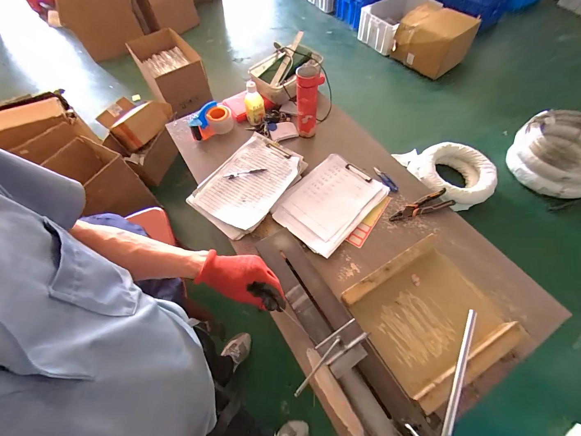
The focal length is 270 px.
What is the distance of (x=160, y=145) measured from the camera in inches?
61.94

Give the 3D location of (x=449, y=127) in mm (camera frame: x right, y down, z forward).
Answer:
(979, -556, 1629)

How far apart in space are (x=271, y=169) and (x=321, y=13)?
2.18 metres

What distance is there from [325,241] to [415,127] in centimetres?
139.3

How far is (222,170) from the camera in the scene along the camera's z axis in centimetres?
83.3

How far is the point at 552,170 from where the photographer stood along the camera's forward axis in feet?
4.06

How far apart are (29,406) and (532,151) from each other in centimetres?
186.4

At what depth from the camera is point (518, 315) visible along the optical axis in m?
0.61

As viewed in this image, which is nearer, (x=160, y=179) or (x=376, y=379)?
(x=376, y=379)

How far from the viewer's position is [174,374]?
313 mm

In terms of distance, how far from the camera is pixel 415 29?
1607 millimetres

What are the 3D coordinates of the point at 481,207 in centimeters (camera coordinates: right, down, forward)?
(113.4, -6.0, 157.4)

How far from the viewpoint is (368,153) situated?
89.8 centimetres

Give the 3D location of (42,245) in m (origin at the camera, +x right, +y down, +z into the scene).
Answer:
(-0.219, 0.024, 0.234)

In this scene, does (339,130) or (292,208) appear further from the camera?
(339,130)

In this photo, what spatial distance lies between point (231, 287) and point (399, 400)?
1.286 feet

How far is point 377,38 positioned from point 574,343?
2058 mm

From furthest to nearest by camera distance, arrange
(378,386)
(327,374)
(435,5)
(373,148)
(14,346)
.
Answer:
(435,5) > (373,148) > (327,374) > (378,386) > (14,346)

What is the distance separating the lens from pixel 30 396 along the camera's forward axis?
16.5 cm

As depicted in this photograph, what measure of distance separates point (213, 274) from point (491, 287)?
0.66 m

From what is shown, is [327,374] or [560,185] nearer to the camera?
[327,374]

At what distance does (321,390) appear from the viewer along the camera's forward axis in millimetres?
565

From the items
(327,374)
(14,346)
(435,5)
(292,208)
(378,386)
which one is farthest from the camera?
(435,5)
